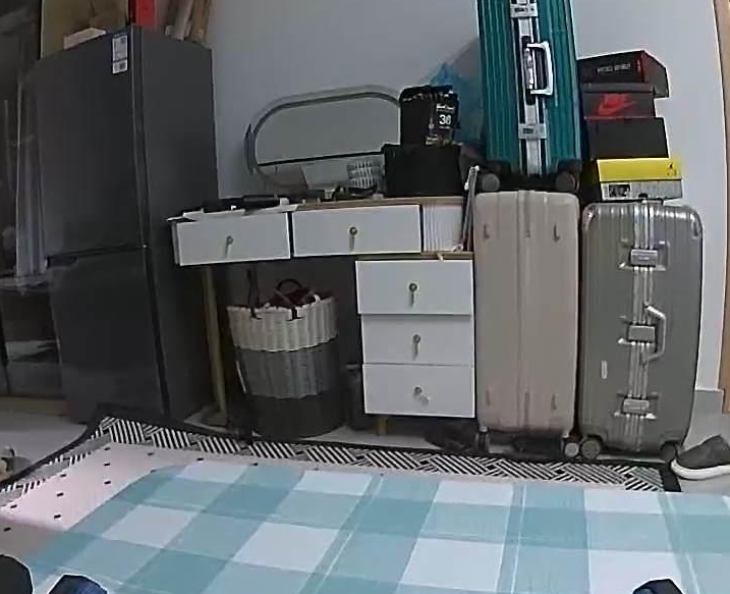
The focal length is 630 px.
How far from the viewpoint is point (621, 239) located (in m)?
1.645

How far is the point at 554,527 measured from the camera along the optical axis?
0.538 meters

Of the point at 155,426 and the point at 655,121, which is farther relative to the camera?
the point at 155,426

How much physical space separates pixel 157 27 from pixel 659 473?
98.55 inches

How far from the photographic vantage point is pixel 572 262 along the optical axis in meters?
1.702

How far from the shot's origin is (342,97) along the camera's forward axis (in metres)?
2.227

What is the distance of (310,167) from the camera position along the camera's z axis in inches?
90.19

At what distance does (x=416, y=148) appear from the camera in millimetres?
1871

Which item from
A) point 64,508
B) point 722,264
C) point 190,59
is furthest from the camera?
point 190,59

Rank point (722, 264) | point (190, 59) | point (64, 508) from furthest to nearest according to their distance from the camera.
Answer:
point (190, 59)
point (722, 264)
point (64, 508)

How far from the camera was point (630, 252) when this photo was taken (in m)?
1.641

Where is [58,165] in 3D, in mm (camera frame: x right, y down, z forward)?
(-1151, -542, 2153)

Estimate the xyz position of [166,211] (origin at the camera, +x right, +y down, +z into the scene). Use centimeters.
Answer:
(-69.7, -32.0, 213.8)

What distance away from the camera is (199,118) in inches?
90.96

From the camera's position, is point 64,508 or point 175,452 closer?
point 64,508

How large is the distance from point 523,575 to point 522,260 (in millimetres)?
1365

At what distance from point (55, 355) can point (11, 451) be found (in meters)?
0.619

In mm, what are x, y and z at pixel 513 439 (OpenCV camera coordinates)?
(463, 434, 1867)

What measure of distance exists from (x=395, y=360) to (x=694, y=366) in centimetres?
90.7

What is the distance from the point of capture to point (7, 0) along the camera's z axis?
230.0 cm

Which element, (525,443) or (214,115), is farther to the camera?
(214,115)

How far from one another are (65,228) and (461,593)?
217.0cm

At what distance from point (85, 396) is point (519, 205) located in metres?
1.748
